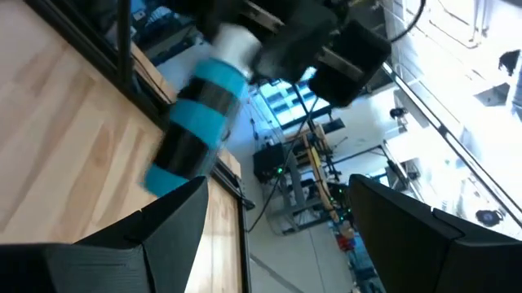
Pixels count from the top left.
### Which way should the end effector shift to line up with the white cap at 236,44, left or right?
left

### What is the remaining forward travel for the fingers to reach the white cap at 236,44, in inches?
2

